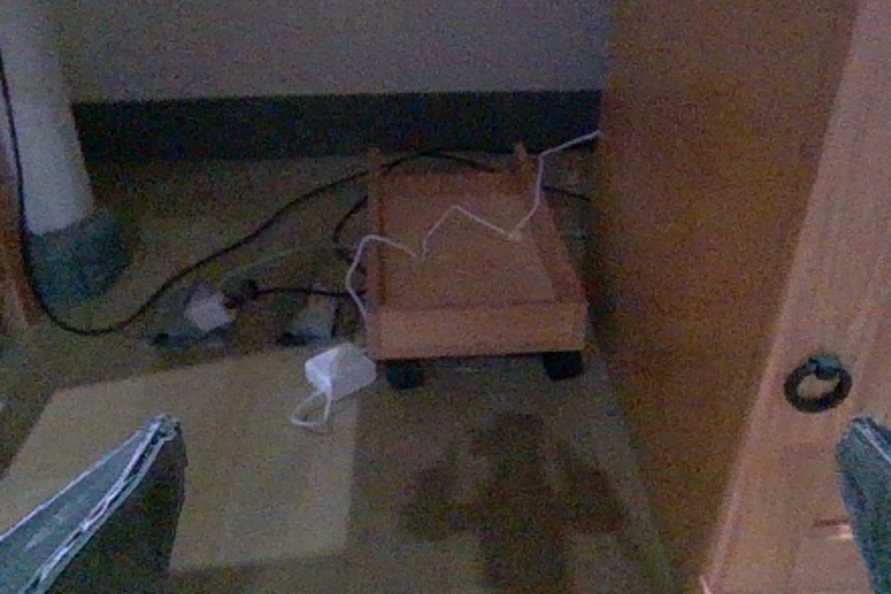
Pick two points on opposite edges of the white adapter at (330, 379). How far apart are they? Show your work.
Physical size ≈ 11.6 cm
Opposite edges: (291, 421), (360, 349)
Apparent size = √((360 − 291)² + (421 − 349)²) = 100 px
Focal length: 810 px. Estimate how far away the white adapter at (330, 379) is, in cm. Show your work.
Depth = focal length × physical size ÷ apparent size = 810 × 11.6 ÷ 100 = 94.0 cm
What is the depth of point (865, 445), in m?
0.10
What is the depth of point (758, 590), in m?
0.61
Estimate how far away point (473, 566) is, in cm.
73.3
